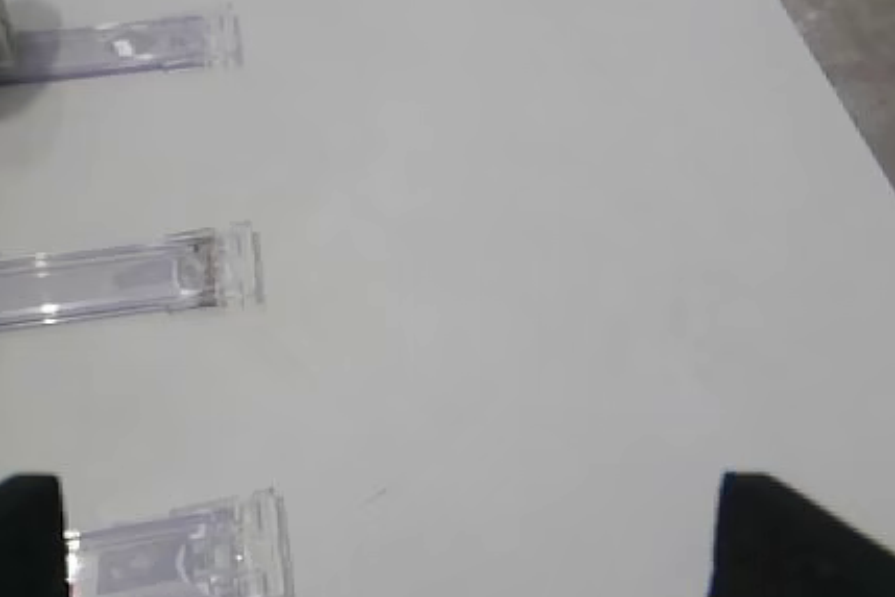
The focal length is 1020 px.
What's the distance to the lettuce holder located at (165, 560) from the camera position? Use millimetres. It's about 341 mm away.
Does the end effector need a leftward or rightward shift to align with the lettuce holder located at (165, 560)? Pretty sure it's left.
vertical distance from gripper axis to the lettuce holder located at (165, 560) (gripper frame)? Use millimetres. Just 129 mm down.
